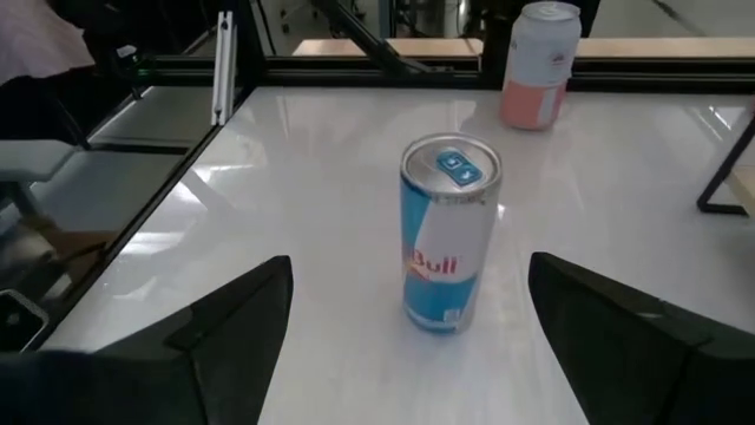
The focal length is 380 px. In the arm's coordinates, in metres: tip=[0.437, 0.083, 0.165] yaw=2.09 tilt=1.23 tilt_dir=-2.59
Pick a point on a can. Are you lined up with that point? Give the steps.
Can: pixel (448, 236)
Going straight down, the gripper lands: below the image
Gap right in the image ≈ 0.022 m
Gap up in the image ≈ 0.073 m
Image right, in the arm's axes = (cos(yaw), sin(yaw)) = (cos(2.09), sin(2.09)) = (-0.496, 0.868)
Image up, in the arm's axes = (-sin(yaw), cos(yaw)) = (-0.868, -0.496)
Move = gap right × image right + gap up × image up = 0.022 × (-0.496, 0.868) + 0.073 × (-0.868, -0.496) = (-0.074, -0.017) m
New position = tip + move = (0.437, 0.083) + (-0.074, -0.017) = (0.363, 0.066) m
Length of the move = √((-0.074)² + (-0.017)²) = 0.076 m
Lined up (within 0.02 m)? 0.076 ≥ 0.02, so no
